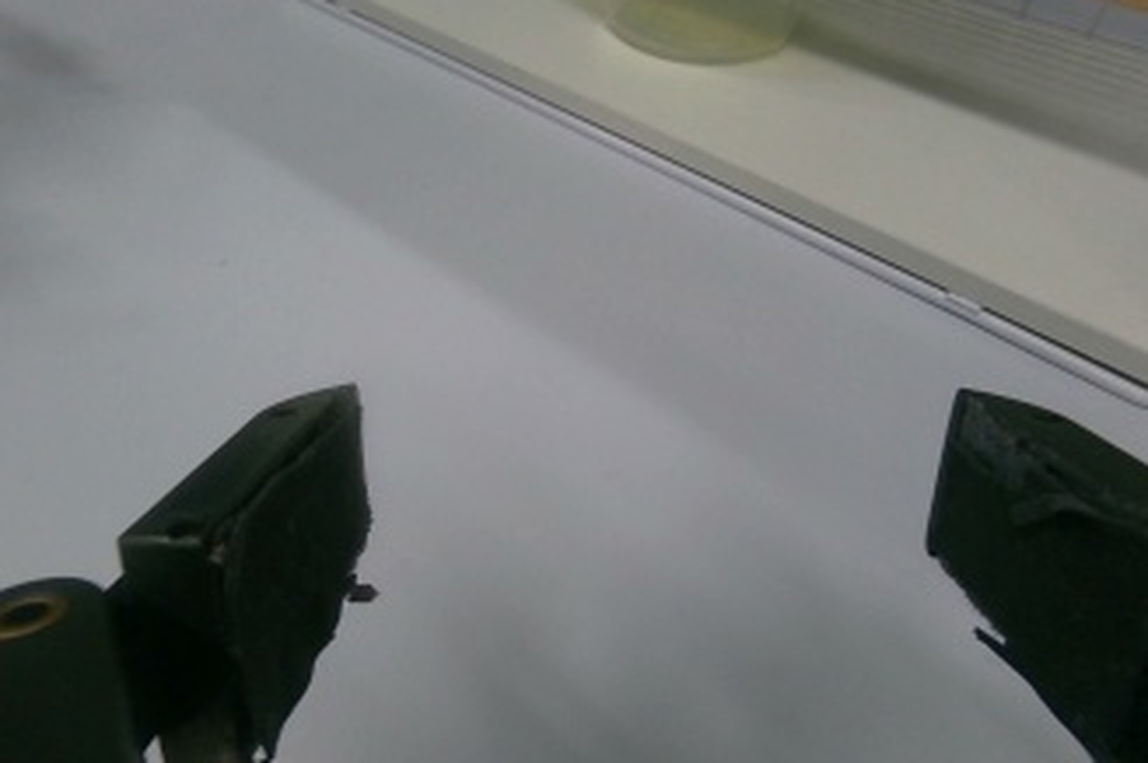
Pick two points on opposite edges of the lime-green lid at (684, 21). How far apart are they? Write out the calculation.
Physical size ≈ 7.4 cm
Edges: (607, 21), (792, 21)
Apparent size = 792 − 607 = 185 px
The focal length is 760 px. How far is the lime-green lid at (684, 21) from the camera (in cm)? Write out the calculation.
Depth = focal length × physical size ÷ apparent size = 760 × 7.4 ÷ 185 = 30.4 cm
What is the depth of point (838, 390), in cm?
20.4
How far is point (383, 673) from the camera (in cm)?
15.8
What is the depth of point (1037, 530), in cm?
7.7
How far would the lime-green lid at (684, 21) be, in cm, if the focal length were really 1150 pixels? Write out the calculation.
Depth = focal length × physical size ÷ apparent size = 1150 × 7.4 ÷ 185 = 46.0 cm
